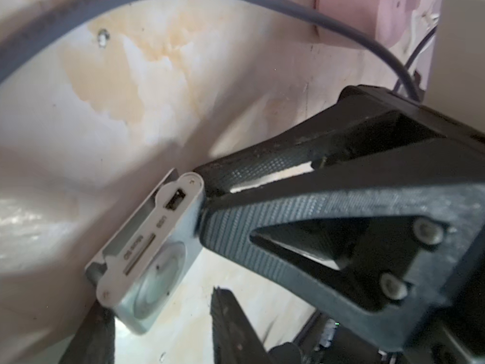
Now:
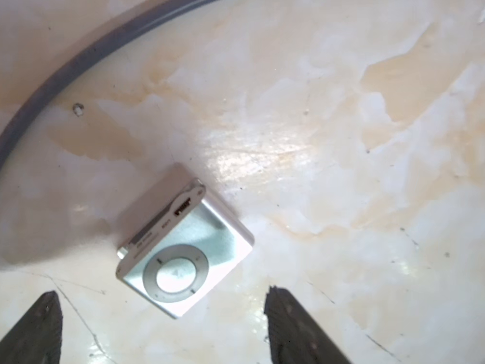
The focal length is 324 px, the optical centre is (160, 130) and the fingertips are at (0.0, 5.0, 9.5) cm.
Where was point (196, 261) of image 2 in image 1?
[179, 258]
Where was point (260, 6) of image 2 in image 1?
[242, 19]
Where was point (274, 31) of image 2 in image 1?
[243, 46]
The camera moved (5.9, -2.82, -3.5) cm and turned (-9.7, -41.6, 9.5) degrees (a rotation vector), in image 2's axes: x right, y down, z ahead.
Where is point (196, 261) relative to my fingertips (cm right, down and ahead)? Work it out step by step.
In image 1: (179, 258)
Lens distortion: small
Without the rotation = (179, 258) rotated by (9.7, 41.6, -9.5) degrees = (500, 204)
Parallax in x = 500 - 196 = 304 px
Pixels from centre = 500 - 160 = 340 px
Depth = (focal length × move right - pixels from centre × move ahead) / parallax = (324 × 5.9 - 340 × (-3.5)) / 304 = (1911.6 - (-1190)) / 304 = 3101.6 / 304 = 10.2 cm
Right of the camera ≈ 1.1 cm
Down from the camera ≈ 3.9 cm
Offset = (right, down, depth) - fingertips = (1.1, 3.9, 10.2) - (0.0, 5.0, 9.5) = (1.1, -1.1, 0.7) cm
Is that point where the fingertips would close? maybe
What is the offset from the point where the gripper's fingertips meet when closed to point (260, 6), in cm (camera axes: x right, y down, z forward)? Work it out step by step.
In image 1: (242, 19)
Lens distortion: small
Without the rotation = (242, 19) rotated by (9.7, 41.6, -9.5) degrees = (622, -215)
Parallax in x = 622 - 260 = 362 px
Pixels from centre = 622 - 160 = 462 px
Depth = (focal length × move right - pixels from centre × move ahead) / parallax = (324 × 5.9 - 462 × (-3.5)) / 362 = (1911.6 - (-1617)) / 362 = 3528.6 / 362 = 9.7 cm
Right of the camera ≈ 3.0 cm
Down from the camera ≈ -3.5 cm
Offset = (right, down, depth) - fingertips = (3.0, -3.5, 9.7) - (0.0, 5.0, 9.5) = (3.0, -8.5, 0.2) cm
Is that point where the fingertips would close? no
